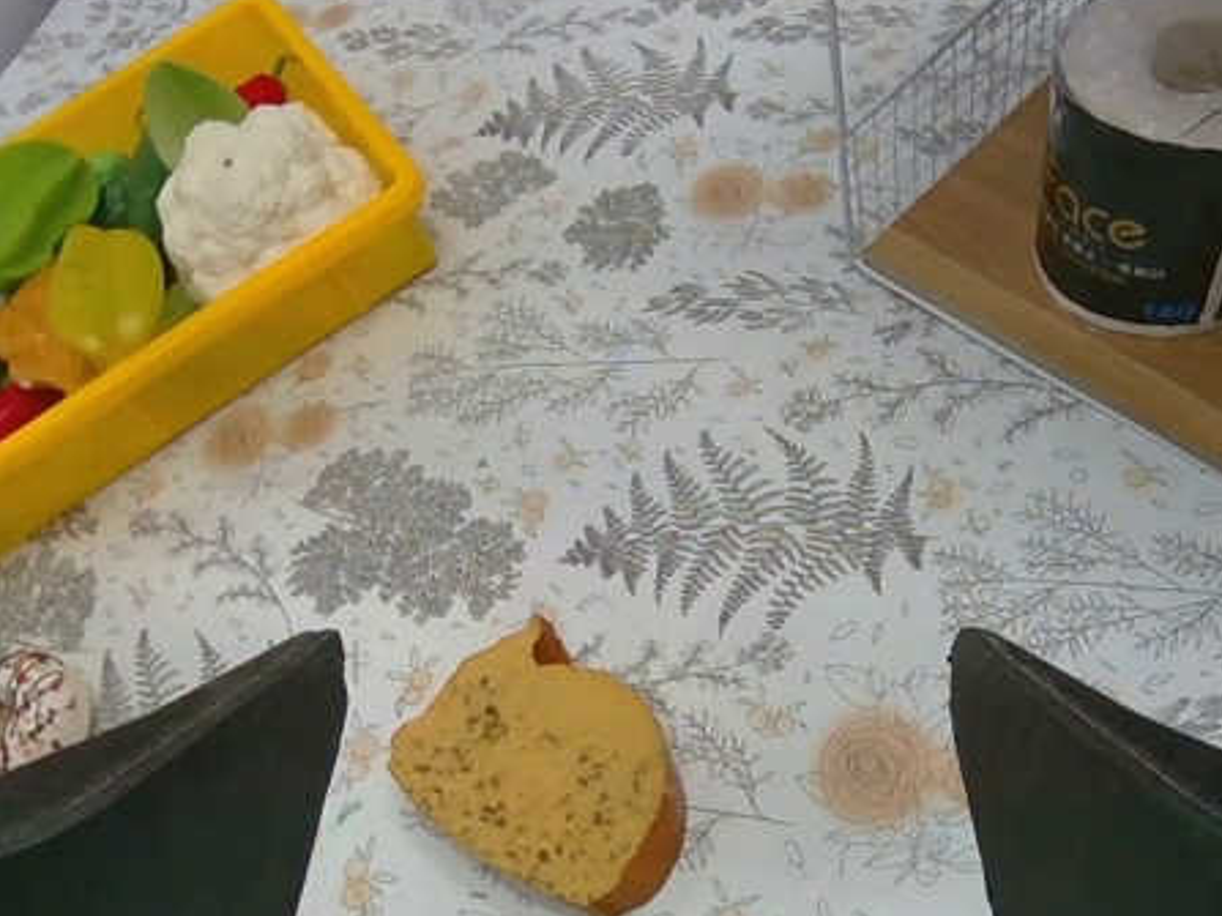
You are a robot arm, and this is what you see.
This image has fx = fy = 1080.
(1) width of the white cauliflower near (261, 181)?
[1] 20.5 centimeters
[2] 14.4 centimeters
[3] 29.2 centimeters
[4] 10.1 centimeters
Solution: 4
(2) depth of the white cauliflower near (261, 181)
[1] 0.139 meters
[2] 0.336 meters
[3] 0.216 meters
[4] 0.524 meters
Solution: 4
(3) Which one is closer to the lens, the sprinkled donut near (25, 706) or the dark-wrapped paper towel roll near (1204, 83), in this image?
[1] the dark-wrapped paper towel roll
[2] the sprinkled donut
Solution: 1
